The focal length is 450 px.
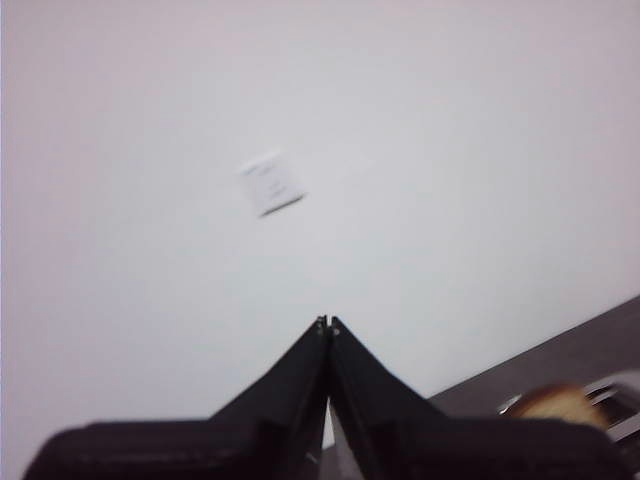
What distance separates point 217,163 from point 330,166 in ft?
0.690

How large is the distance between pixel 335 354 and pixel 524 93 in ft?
2.972

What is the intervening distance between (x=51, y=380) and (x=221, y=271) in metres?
0.372

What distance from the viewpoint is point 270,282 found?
2.829ft

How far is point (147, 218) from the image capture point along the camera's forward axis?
842 mm

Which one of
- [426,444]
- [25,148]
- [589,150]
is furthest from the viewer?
[589,150]

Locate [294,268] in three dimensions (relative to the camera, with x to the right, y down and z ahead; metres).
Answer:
(-0.062, 0.053, 0.864)

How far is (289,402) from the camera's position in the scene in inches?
3.33

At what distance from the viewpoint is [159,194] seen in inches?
33.11

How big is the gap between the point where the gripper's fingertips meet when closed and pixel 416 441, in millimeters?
79

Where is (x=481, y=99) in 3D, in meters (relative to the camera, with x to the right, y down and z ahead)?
(0.293, -0.269, 0.867)

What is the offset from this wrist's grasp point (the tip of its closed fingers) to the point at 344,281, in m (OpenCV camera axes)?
(0.033, 0.052, 0.739)

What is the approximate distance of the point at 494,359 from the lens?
2.945ft

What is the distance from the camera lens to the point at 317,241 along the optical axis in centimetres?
86.4

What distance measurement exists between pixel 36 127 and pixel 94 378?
18.54 inches

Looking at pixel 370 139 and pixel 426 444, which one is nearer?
pixel 426 444

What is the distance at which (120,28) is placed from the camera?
0.822 meters

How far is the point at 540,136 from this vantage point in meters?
0.879

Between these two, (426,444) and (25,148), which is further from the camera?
(25,148)

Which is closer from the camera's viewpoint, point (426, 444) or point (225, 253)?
point (426, 444)

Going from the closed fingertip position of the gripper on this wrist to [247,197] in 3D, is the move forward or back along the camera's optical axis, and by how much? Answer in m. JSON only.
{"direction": "forward", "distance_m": 0.719}

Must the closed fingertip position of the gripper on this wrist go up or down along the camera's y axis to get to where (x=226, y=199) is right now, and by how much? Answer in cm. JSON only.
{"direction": "up", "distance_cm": 10.4}

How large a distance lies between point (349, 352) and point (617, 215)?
38.50 inches

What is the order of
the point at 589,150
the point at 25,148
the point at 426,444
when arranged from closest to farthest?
the point at 426,444 < the point at 25,148 < the point at 589,150

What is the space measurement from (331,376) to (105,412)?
35.42 inches

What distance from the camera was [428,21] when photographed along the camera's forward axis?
0.854m

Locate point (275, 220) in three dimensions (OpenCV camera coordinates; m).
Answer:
(-0.098, -0.038, 0.857)
